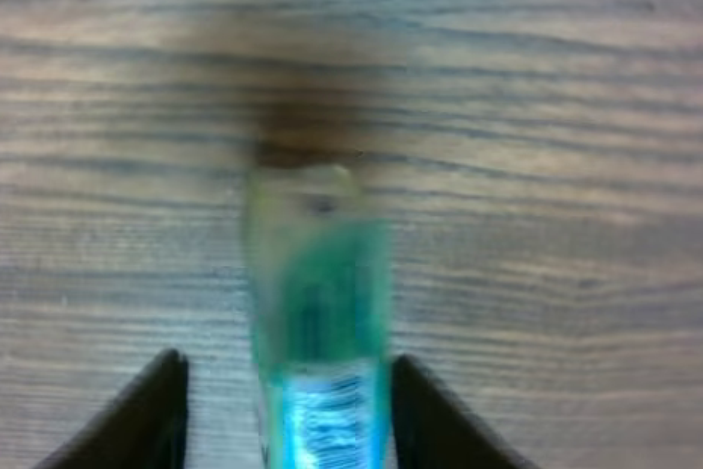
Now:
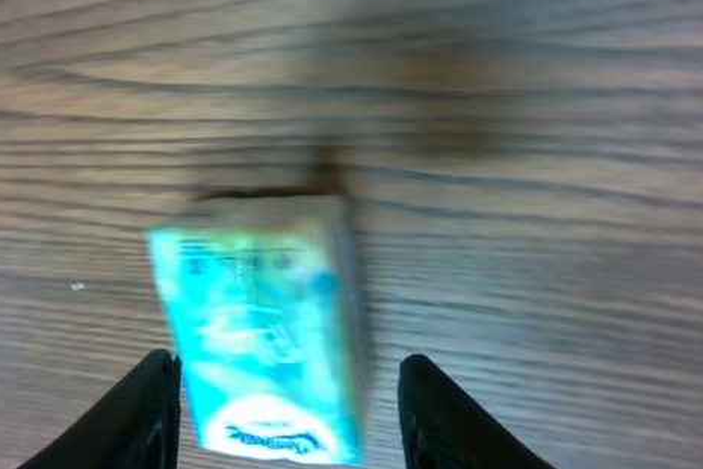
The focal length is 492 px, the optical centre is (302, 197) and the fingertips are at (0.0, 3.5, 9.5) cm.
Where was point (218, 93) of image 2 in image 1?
[74, 53]
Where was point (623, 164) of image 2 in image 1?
[471, 139]
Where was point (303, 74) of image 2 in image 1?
[169, 38]
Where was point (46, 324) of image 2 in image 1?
out of view
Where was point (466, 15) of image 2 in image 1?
out of view
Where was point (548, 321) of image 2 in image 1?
[409, 291]
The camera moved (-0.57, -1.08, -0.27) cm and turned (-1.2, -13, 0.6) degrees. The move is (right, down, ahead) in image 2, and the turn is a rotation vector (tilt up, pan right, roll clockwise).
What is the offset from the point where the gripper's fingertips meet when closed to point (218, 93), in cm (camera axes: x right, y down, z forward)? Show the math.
Same point in image 1: (74, 53)
Lens distortion: small
Without the rotation = (74, 53) rotated by (1.2, 13, -0.6) degrees = (196, 54)
Shift in y = 54 - 93 = -39 px
Pixels from centre = 54 - 197 = -143 px
Depth = (focal length * move down - pixels from centre * move ahead) / shift = (492 * (-1.08) - (-143) * (-0.27)) / (-39) = (-531.36 - 38.61) / (-39) = -569.97 / (-39) = 14.6 cm
Right of the camera = (x - centre x) * depth / focal length = (218 - 302) * 14.6 / 492 = -2.5 cm
Down from the camera = (y - centre y) * depth / focal length = (93 - 197) * 14.6 / 492 = -3.1 cm
Offset = (right, down, depth) - fingertips = (-2.5, -3.1, 14.6) - (0.0, 3.5, 9.5) = (-2.5, -6.6, 5.1) cm
Between the fingers? no
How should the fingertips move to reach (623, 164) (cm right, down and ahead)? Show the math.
Same point in image 1: (471, 139)
Lens distortion: small
Without the rotation = (471, 139) rotated by (1.2, 13, -0.6) degrees = (609, 119)
Shift in y = 119 - 164 = -45 px
Pixels from centre = 119 - 197 = -78 px
Depth = (focal length * move down - pixels from centre * move ahead) / shift = (492 * (-1.08) - (-78) * (-0.27)) / (-45) = (-531.36 - 21.06) / (-45) = -552.42 / (-45) = 12.3 cm
Right of the camera = (x - centre x) * depth / focal length = (623 - 302) * 12.3 / 492 = 8.0 cm
Down from the camera = (y - centre y) * depth / focal length = (164 - 197) * 12.3 / 492 = -0.8 cm
Offset = (right, down, depth) - fingertips = (8.0, -0.8, 12.3) - (0.0, 3.5, 9.5) = (8.0, -4.3, 2.8) cm
Between the fingers? no
